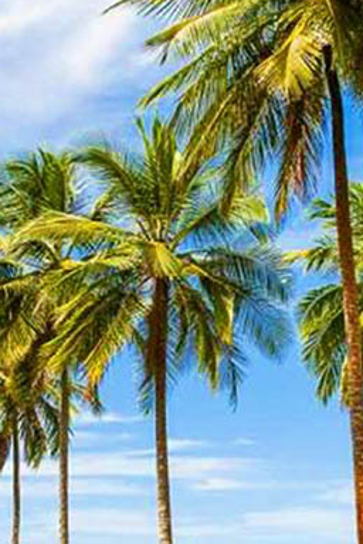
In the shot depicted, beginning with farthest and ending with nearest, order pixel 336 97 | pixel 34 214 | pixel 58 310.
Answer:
1. pixel 34 214
2. pixel 58 310
3. pixel 336 97

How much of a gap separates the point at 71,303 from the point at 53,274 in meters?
2.00

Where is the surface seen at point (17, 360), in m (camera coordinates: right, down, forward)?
(-4.02, 2.16, 21.26)

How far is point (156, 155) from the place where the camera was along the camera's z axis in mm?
17469

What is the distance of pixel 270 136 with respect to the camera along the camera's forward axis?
1421 cm

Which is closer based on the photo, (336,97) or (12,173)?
(336,97)

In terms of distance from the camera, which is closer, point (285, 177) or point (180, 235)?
point (285, 177)

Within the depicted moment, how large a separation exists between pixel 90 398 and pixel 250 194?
695 cm

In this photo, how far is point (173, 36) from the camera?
42.2ft

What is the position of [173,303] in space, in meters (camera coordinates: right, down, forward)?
(-0.16, 0.65, 17.63)

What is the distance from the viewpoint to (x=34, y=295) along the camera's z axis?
68.0ft

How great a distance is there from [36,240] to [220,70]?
803 centimetres

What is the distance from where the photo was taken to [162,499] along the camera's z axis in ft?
53.0

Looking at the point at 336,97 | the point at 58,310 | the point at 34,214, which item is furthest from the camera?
the point at 34,214

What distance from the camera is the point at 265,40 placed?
13.7m

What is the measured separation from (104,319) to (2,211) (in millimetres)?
6038

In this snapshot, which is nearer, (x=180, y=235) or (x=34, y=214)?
(x=180, y=235)

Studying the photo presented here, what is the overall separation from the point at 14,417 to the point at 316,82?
1494cm

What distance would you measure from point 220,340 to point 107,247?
2.94 m

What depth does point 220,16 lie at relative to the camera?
12856 millimetres

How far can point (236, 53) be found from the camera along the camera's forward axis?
533 inches

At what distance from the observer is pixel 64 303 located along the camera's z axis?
58.3 feet

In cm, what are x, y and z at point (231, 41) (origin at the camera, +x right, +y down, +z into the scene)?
(72, -331, 1337)
